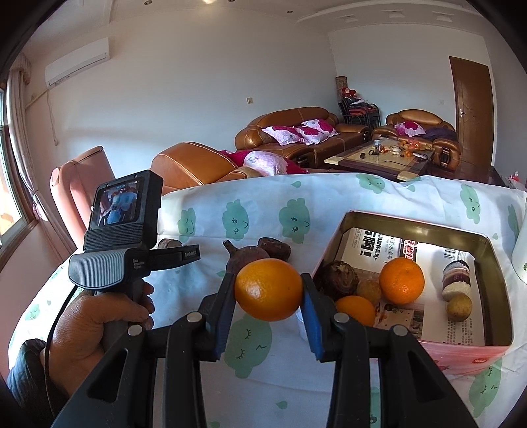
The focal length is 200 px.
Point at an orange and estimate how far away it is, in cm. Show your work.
Position in the image: (267, 285)
Edges: (268, 258), (268, 321)
Size in pixels = 321 - 258 = 63 px
Physical size ≈ 3.4 cm
Depth = focal length · physical size / size in pixels = 200 · 3.4 / 63 = 10.8 cm
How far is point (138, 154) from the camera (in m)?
1.783
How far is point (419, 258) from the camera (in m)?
0.188
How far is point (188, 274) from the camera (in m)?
0.255
